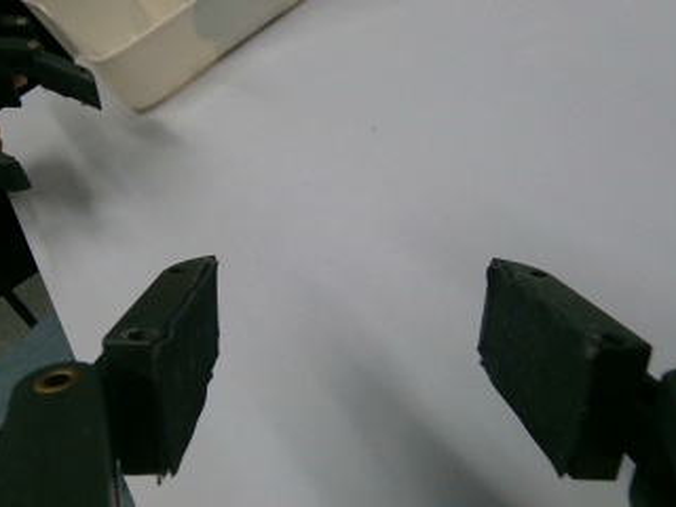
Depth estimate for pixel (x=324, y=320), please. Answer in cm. It's roughly 18.0 cm from the lens.
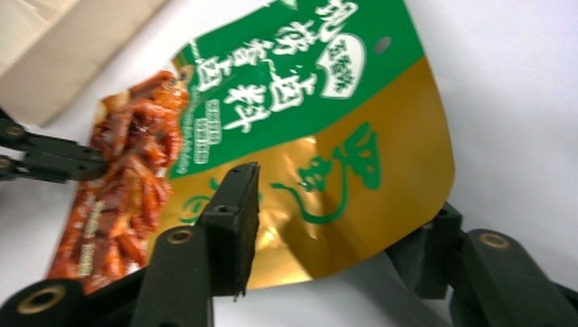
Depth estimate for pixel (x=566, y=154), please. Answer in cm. It's roughly 10.2 cm from the lens.
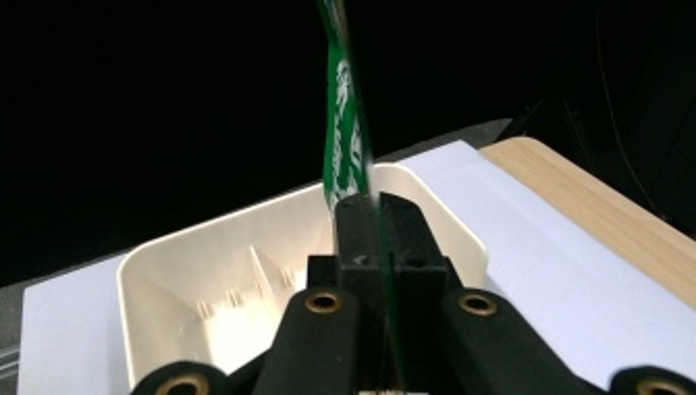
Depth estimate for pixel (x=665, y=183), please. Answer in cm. It's roughly 124.6 cm from the lens.
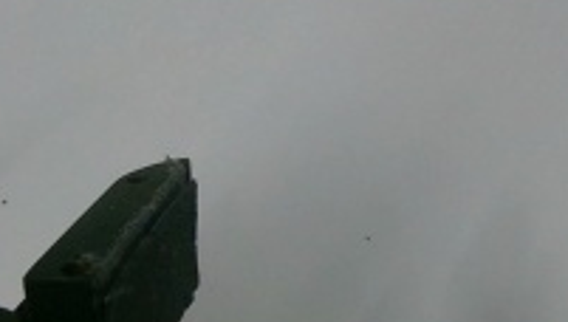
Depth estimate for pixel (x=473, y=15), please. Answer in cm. It's roughly 21.4 cm from the lens.
